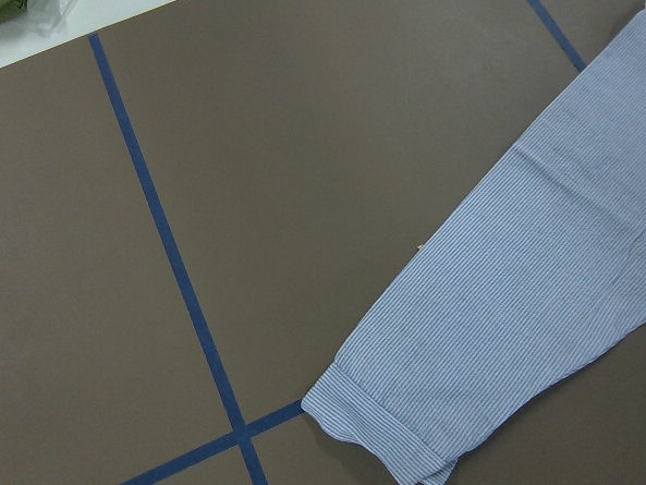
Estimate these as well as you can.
camera-nearest of pixel (x=460, y=434) and pixel (x=121, y=209): pixel (x=460, y=434)
pixel (x=171, y=112) camera distance: 18.2 in
range to pixel (x=137, y=264): 16.6 in
d(pixel (x=601, y=96), pixel (x=460, y=434)): 12.6 in
nearer of pixel (x=234, y=410) and pixel (x=601, y=96): pixel (x=234, y=410)
sensor-to-pixel (x=134, y=337) distance: 15.9 in
